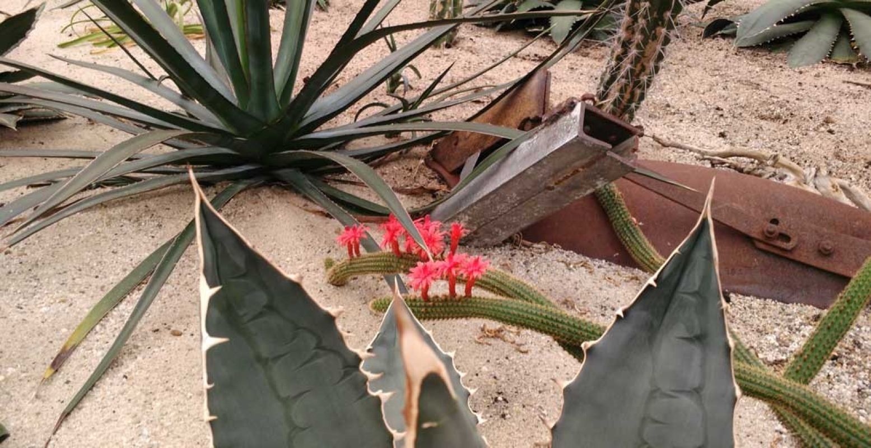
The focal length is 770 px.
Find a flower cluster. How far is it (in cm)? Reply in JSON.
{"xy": [436, 247], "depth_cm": 102.3}
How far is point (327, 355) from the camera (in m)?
0.620
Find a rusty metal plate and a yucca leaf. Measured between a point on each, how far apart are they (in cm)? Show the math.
Rusty metal plate: pixel (497, 115), depth: about 145.6 cm
Yucca leaf: pixel (149, 296), depth: about 106.8 cm
Offset in the image plane: about 59.7 cm
Depth offset = 145.6 - 106.8 = 38.8 cm
Distance = sqrt(offset in the image plane^2 + depth offset^2) = sqrt(59.7^2 + 38.8^2) = 71.2 cm
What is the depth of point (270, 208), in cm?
136.4
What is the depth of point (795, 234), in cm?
123.5
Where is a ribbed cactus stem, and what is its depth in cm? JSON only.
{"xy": [628, 229], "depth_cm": 125.8}
